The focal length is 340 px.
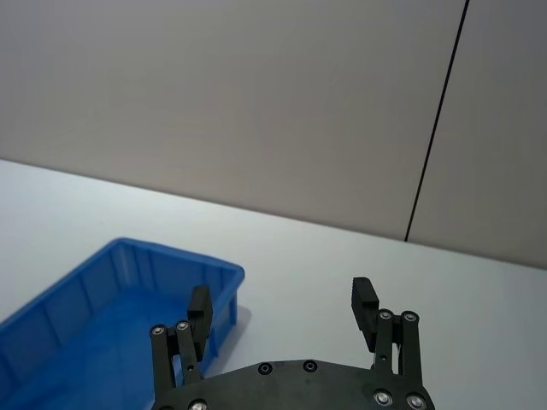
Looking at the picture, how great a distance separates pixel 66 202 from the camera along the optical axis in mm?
639

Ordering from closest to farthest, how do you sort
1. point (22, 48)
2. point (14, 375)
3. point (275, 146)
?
point (14, 375)
point (275, 146)
point (22, 48)

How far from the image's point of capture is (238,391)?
0.098 meters

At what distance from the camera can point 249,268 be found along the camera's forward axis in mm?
487

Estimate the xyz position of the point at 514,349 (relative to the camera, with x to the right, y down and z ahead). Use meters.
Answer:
(0.269, 0.161, 0.371)

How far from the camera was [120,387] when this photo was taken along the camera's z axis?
32.0 centimetres

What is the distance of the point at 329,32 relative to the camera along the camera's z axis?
1.517 feet

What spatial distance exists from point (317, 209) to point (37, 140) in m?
0.648

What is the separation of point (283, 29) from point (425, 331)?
1.454 ft

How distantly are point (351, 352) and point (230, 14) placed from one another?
488 millimetres

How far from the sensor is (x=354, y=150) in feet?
1.716

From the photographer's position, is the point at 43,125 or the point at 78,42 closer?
the point at 78,42

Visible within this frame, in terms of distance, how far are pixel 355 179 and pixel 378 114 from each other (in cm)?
10.9

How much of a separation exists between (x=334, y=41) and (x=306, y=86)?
0.073 metres

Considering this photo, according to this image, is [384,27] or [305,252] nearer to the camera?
[384,27]

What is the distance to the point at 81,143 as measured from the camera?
710mm

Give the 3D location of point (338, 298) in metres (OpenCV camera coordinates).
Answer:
(0.085, 0.121, 0.437)

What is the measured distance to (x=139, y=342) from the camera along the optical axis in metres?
0.365

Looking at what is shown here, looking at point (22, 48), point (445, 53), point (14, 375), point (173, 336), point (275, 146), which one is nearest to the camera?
point (173, 336)

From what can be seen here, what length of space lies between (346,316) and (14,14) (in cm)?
78.3

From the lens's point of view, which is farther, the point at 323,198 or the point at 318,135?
the point at 323,198

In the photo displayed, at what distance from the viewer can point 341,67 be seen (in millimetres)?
477

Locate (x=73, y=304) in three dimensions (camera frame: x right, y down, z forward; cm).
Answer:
(-21.5, 10.7, 36.0)
